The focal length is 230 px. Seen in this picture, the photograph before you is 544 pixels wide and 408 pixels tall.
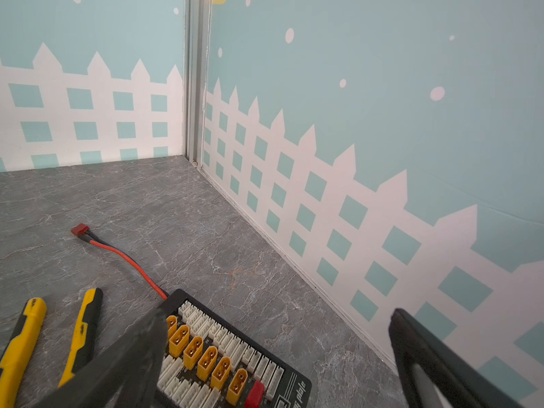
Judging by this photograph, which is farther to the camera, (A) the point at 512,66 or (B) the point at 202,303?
(B) the point at 202,303

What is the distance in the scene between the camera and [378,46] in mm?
217

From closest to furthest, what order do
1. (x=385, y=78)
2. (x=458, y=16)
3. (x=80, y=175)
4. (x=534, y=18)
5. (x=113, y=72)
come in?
1. (x=534, y=18)
2. (x=458, y=16)
3. (x=385, y=78)
4. (x=80, y=175)
5. (x=113, y=72)

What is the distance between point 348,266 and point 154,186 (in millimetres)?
330

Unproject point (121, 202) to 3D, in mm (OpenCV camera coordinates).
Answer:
(-219, -3, 342)

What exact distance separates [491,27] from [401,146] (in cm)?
9.8

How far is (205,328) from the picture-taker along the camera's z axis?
0.667 feet

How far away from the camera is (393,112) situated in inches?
8.71

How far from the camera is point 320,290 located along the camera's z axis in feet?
1.129

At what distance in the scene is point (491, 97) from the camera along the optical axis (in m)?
0.170

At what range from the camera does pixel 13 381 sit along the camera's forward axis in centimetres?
15.9

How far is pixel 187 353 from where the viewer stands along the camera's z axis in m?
0.183

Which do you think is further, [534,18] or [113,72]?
[113,72]

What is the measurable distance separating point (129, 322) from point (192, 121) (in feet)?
1.279

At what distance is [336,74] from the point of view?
255mm

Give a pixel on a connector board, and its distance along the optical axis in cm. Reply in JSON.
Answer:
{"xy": [226, 353], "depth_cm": 19.2}

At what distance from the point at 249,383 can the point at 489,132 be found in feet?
0.871

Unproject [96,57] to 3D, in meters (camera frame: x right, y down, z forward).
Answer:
(-0.283, -0.221, 0.372)
